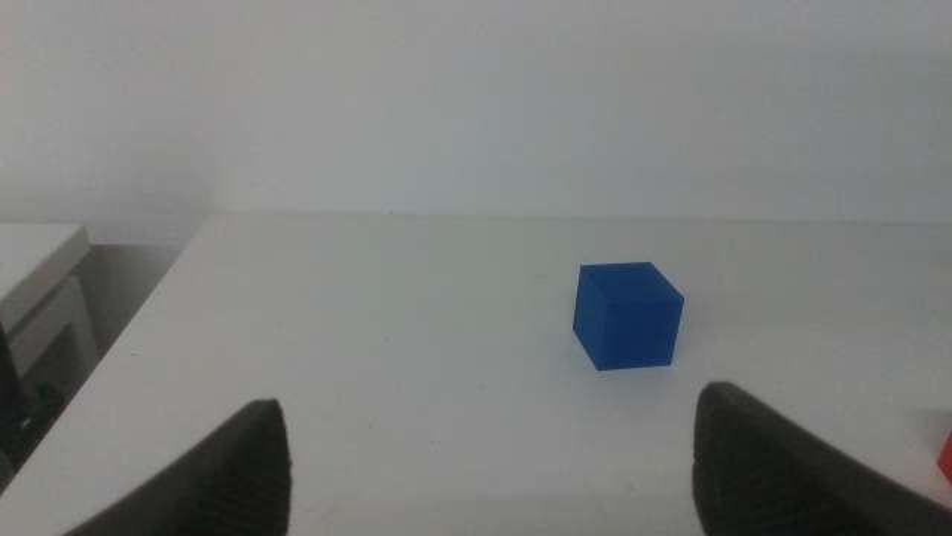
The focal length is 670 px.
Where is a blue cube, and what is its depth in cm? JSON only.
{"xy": [629, 304], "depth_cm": 41.8}
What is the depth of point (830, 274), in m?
0.59
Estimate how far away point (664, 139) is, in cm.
64.1
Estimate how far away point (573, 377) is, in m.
0.44
